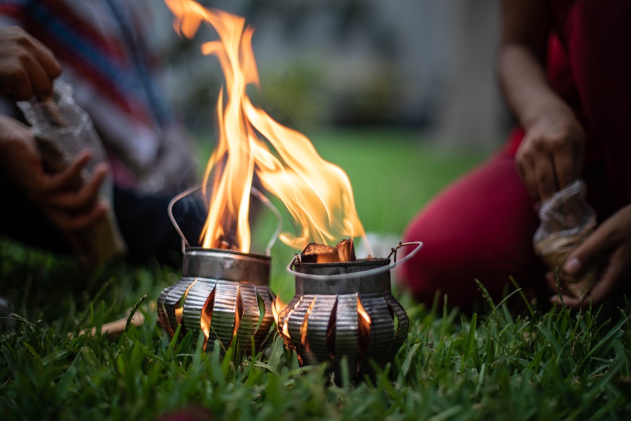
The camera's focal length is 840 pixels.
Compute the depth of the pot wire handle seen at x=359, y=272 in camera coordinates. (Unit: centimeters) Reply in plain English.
In camera coordinates, the pot wire handle seen at x=359, y=272 has a depth of 71.7 centimeters.

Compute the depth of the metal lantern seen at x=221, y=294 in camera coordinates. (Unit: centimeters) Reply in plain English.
In camera coordinates, the metal lantern seen at x=221, y=294 has a depth of 76.2 centimeters.

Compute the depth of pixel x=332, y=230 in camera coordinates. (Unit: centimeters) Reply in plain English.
In camera coordinates, pixel x=332, y=230 has a depth of 83.8 centimeters.

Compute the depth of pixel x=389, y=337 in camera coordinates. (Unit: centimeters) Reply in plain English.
In camera coordinates, pixel x=389, y=337 has a depth of 72.7 centimeters.

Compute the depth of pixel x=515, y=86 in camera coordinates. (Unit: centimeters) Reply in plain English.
In camera coordinates, pixel x=515, y=86 has a depth of 101.0 centimeters.

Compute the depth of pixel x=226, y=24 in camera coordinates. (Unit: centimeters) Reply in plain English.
In camera coordinates, pixel x=226, y=24 has a depth of 89.7 centimeters.

